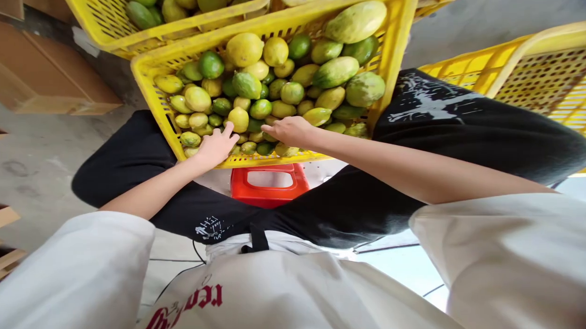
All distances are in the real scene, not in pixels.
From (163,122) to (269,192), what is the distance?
396 millimetres

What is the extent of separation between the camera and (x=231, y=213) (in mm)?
315

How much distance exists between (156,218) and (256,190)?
284 mm

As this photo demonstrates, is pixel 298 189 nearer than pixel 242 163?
No

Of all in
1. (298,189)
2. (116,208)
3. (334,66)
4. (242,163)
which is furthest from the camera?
(298,189)

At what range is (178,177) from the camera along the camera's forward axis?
0.652ft

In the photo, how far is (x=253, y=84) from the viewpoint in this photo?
0.282 m

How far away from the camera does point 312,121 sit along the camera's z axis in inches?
13.76

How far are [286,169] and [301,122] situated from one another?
346mm

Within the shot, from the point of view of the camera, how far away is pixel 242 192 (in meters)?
0.432

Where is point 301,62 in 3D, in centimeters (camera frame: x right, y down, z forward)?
(1.4, -30.1, 35.5)

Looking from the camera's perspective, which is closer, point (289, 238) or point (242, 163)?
point (289, 238)

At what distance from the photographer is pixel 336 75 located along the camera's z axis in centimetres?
31.0

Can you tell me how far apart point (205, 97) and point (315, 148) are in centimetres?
28.4

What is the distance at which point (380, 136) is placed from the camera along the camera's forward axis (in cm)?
33.9

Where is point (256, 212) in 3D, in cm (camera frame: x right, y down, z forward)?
(-8.9, 16.0, 36.0)

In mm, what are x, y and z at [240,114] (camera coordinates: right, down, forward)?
(-115, -152, 315)

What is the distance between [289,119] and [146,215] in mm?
340

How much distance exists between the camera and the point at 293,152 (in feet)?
1.270

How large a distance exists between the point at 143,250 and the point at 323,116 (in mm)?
421

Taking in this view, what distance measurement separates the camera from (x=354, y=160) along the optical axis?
0.784ft

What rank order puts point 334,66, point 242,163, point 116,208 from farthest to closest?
point 242,163 → point 334,66 → point 116,208

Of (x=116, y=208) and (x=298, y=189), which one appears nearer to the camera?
(x=116, y=208)
